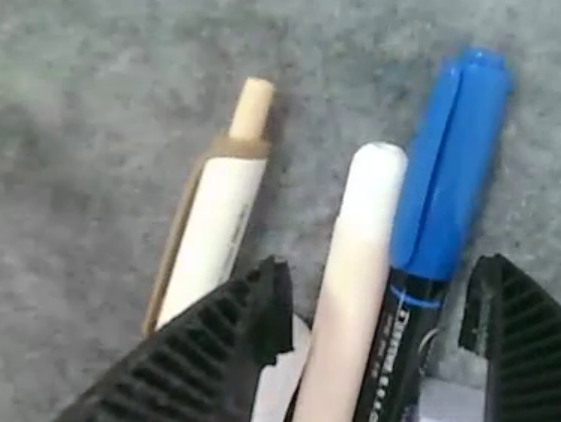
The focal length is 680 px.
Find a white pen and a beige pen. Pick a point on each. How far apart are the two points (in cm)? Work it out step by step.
White pen: pixel (350, 274), depth ≈ 12.6 cm
Beige pen: pixel (222, 214), depth ≈ 12.4 cm
Offset across the image ≈ 2.6 cm
Depth offset = 12.6 − 12.4 = 0.2 cm
Total distance = √(offset across the image² + depth offset²) = √(2.6² + 0.2²) = 2.6 cm
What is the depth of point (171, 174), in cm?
13.3
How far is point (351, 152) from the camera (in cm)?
12.8
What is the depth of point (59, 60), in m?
0.130
